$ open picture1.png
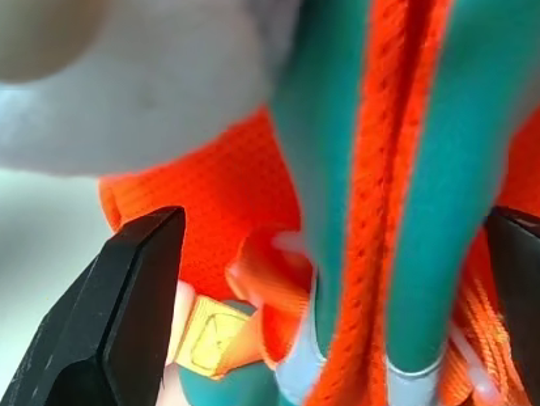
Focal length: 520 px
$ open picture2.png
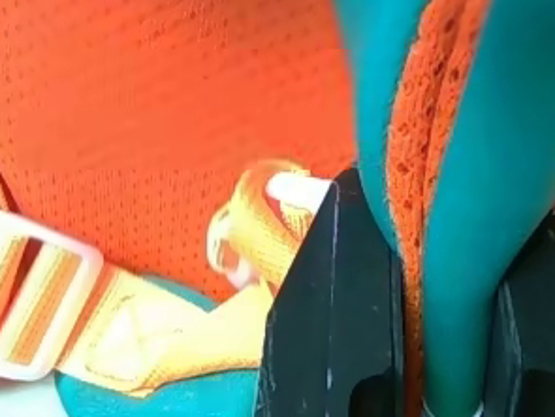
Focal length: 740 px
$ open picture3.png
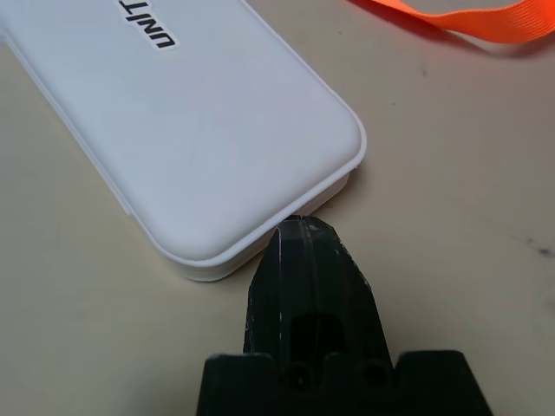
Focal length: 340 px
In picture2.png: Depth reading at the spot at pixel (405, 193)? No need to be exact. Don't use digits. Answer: three inches
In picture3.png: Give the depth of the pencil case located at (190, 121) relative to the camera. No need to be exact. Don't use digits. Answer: five inches
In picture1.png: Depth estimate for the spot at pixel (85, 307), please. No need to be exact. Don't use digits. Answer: three inches
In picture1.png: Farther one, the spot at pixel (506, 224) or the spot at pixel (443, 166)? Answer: the spot at pixel (506, 224)
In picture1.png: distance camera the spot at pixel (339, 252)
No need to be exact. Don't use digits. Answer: four inches
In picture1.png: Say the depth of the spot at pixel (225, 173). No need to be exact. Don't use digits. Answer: six inches
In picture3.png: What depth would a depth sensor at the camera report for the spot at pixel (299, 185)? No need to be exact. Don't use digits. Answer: four inches
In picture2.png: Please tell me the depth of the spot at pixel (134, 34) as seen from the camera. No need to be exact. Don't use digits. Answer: five inches
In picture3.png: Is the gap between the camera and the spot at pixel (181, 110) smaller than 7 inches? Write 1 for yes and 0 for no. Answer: 1
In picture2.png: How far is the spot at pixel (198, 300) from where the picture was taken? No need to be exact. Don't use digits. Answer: six inches
